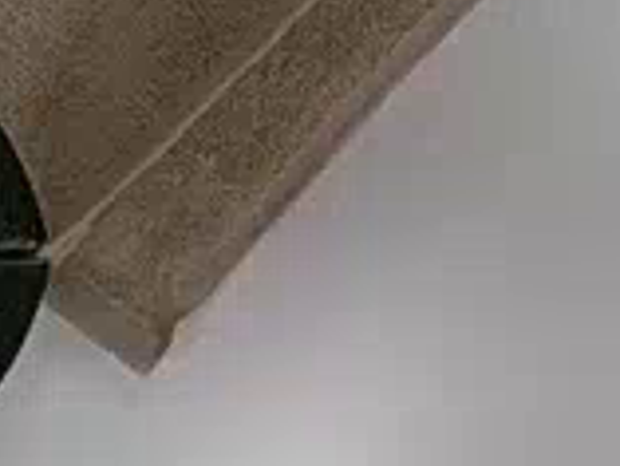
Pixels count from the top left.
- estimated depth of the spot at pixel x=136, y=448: 10.6 in
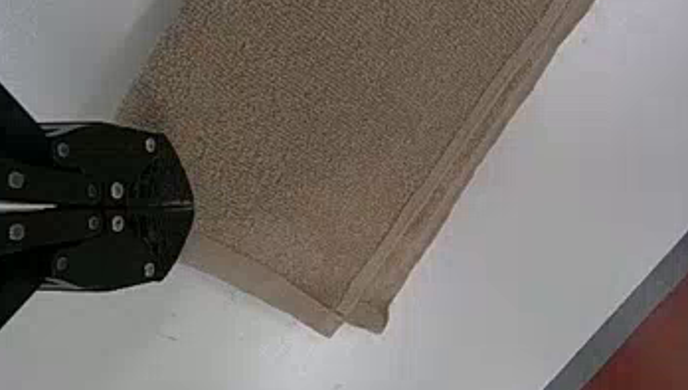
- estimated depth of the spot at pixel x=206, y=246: 8.6 in
